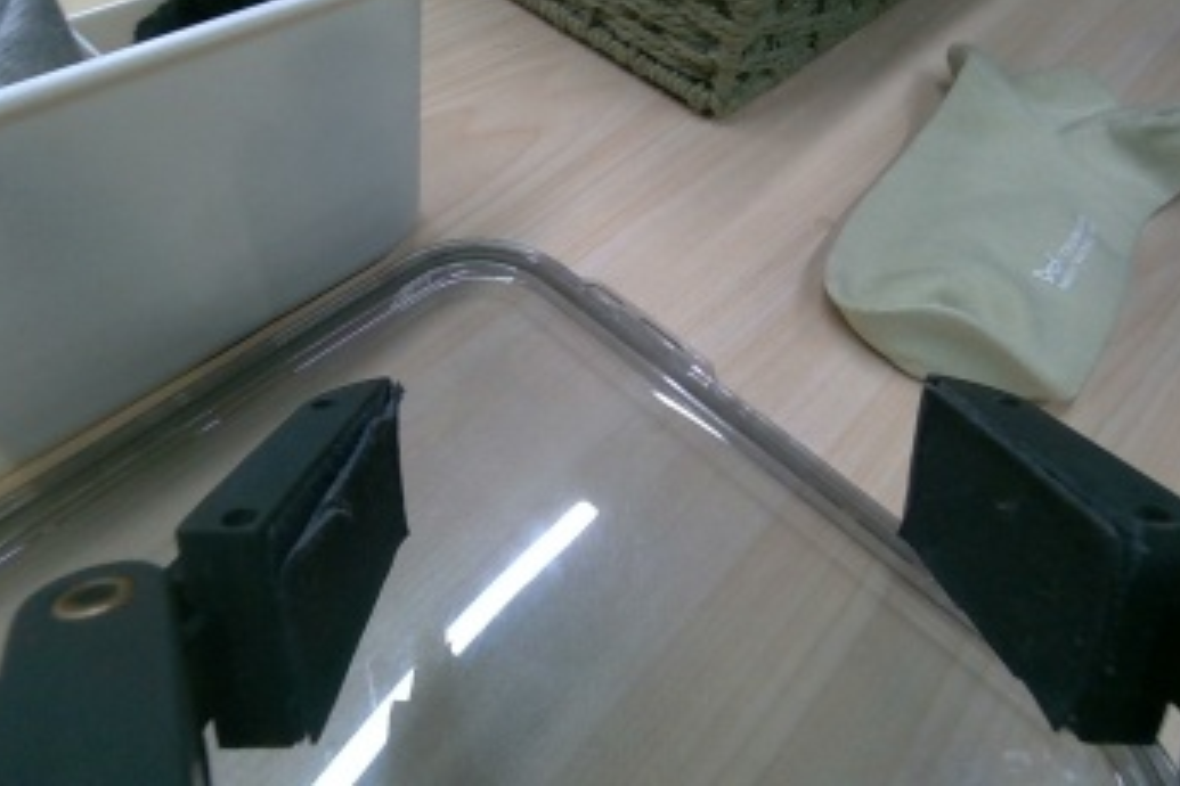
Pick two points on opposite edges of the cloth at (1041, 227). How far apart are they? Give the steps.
Physical span ~ 7.7 cm
Edge pixels: (908, 147), (1127, 280)
Span in the image = sqrt((1127 - 908)**2 + (280 - 147)**2) = 256 px
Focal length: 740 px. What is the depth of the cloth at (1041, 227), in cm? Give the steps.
Depth = focal length * physical span / span in the image = 740 * 7.7 / 256 = 22.3 cm
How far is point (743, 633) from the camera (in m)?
0.145
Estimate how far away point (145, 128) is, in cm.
11.7
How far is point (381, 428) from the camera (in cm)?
9.3
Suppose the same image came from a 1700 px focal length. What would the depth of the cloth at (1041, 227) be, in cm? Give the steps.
Depth = focal length * physical span / span in the image = 1700 * 7.7 / 256 = 51.1 cm
